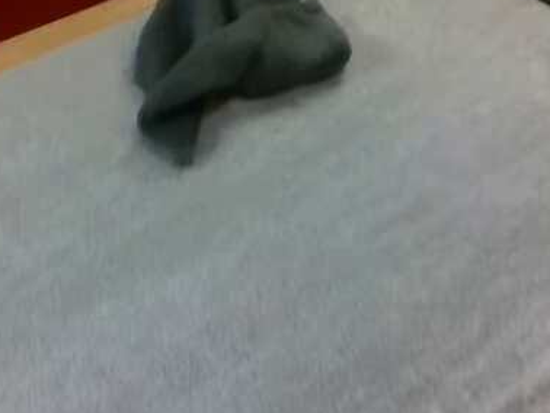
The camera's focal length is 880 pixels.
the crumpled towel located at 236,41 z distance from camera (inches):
23
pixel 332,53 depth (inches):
25
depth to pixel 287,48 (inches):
24
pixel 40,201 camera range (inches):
21
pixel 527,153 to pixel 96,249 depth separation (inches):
3
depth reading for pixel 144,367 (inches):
18
